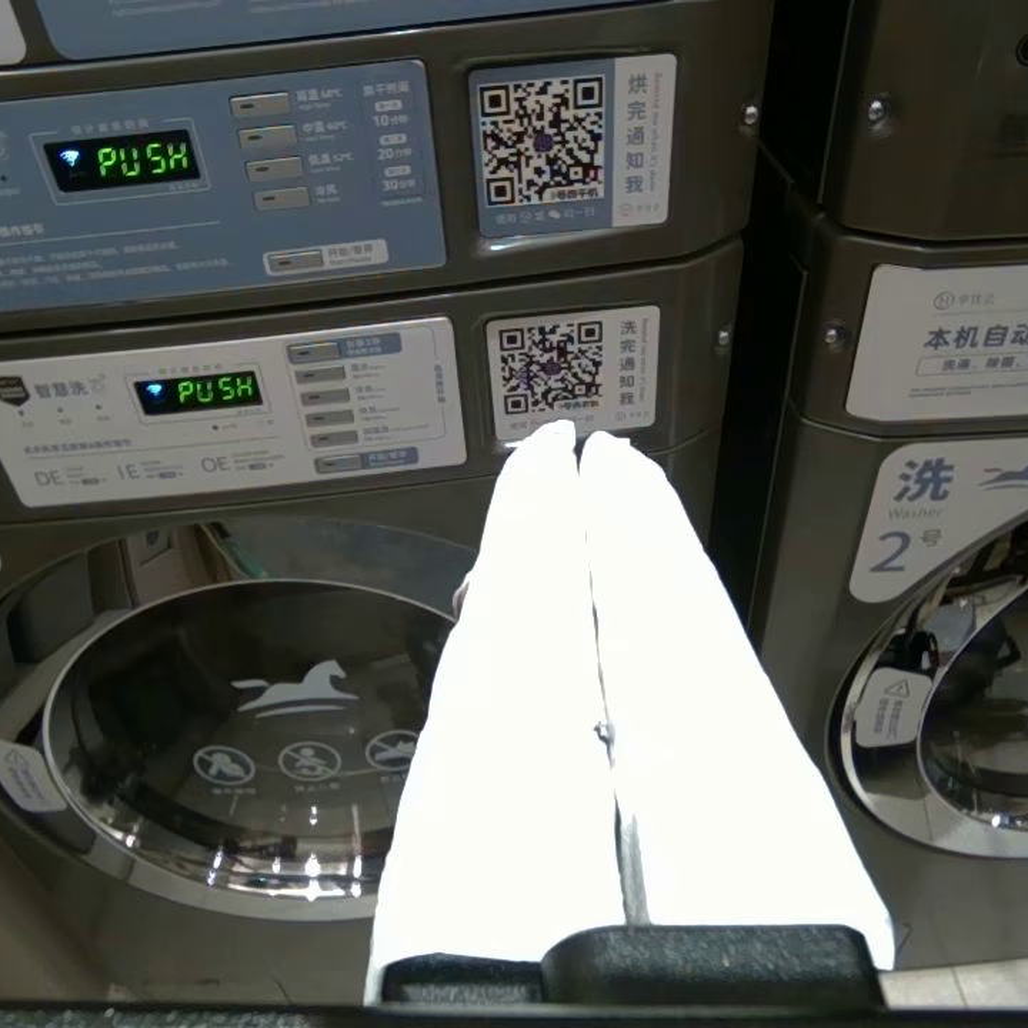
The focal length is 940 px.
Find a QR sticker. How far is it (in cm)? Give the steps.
Pixel: (538, 112)
Endpoints: (540, 78), (549, 204)
Span in the image = √((549 - 540)² + (204 - 78)²) = 126 px
Physical span ≈ 6.1 cm
Depth = focal length · physical span / span in the image = 940 · 6.1 / 126 = 45.5 cm
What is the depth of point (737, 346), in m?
0.677
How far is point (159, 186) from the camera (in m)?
0.463
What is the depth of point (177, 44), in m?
0.421
